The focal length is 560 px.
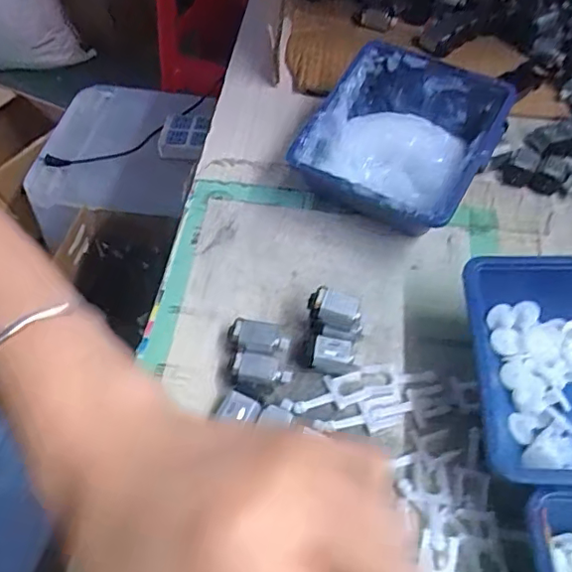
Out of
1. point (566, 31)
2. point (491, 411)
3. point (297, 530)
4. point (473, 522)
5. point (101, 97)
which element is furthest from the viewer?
point (101, 97)

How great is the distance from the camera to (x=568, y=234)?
382 mm

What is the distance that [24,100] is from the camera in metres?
1.279

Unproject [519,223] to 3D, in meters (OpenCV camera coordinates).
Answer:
(0.160, -0.042, 0.383)

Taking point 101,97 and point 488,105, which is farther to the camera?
point 101,97

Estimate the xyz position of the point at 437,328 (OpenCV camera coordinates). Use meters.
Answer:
(0.090, 0.025, 0.331)

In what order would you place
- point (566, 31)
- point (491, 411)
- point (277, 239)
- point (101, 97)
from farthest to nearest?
1. point (101, 97)
2. point (566, 31)
3. point (277, 239)
4. point (491, 411)

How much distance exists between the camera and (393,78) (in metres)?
0.403

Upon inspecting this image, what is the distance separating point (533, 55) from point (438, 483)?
0.393 metres

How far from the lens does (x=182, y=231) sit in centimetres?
37.1

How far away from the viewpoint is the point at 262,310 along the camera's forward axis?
0.338m

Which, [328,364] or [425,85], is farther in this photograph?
[425,85]

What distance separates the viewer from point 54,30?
157.4 centimetres

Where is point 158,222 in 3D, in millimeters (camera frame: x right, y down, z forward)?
(-171, -85, 751)

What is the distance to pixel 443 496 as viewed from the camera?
0.878ft

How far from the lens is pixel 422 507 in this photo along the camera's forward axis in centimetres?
26.7

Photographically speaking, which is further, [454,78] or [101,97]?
[101,97]

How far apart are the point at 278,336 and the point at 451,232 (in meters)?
0.144

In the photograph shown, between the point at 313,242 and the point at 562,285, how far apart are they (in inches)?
5.86

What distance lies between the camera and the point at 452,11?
0.521m

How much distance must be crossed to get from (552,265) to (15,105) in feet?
4.360

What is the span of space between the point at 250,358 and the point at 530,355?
152mm

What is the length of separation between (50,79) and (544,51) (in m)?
1.472
